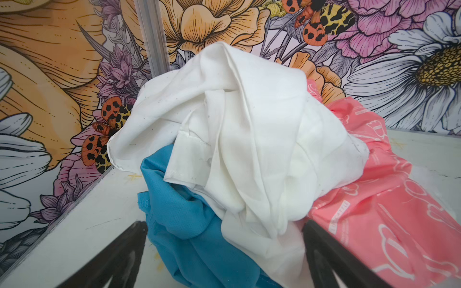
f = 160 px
which way from the gripper is the turquoise-blue cloth at (x=204, y=262) in the image, left or right?
a: right
b: left

b

In this frame, does nudging the white cloth at (x=264, y=150) right put more distance between it and the gripper?
a: Yes
b: No

a

Which vertical direction in the frame gets the turquoise-blue cloth at (x=204, y=262) over to the white cloth at (x=264, y=150)?
a: down
b: up

b

With a forward move of 6 cm, do the fingertips end up short of where they'd be level with the white cloth at (x=264, y=150)?
a: No
b: Yes

a

